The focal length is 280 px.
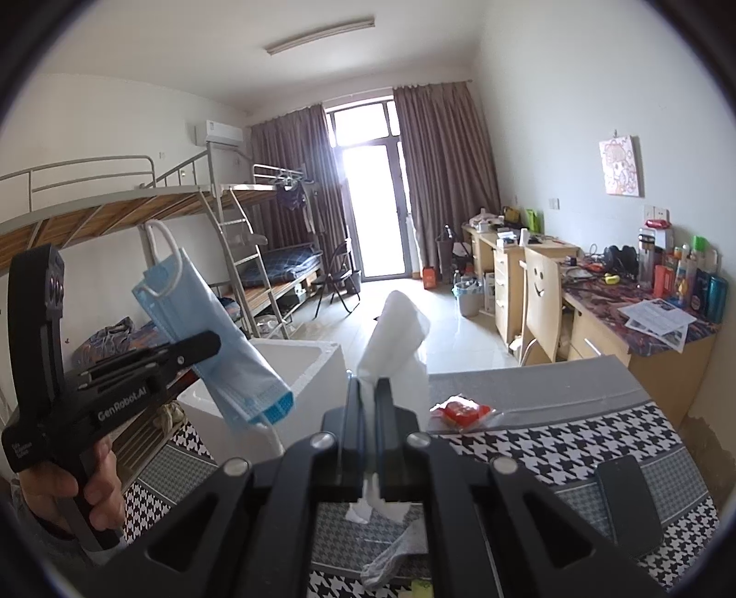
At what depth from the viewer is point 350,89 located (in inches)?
117.21

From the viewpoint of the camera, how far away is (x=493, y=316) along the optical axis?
244.9 cm

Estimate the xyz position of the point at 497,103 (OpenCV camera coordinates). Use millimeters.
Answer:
(1434, -2338, 2226)

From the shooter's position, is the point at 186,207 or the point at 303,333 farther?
the point at 303,333

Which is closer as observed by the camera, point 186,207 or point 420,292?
point 186,207

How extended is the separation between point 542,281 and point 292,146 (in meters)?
3.730

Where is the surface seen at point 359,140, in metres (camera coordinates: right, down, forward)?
(-0.126, -2.423, 3.418)

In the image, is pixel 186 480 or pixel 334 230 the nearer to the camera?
pixel 186 480

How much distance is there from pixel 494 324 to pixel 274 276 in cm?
234.4

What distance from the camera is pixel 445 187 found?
3.334 meters

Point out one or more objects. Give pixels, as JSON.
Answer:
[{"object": "white tissue", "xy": [396, 345]}]

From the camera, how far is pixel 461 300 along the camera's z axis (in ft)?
8.369

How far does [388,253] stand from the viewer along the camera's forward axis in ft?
12.989

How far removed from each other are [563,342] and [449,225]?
2.877 meters

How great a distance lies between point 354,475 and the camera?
6.8 centimetres

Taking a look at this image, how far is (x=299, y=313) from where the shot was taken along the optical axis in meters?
3.352

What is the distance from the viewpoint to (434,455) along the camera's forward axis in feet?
0.225

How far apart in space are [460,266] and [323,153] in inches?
93.38
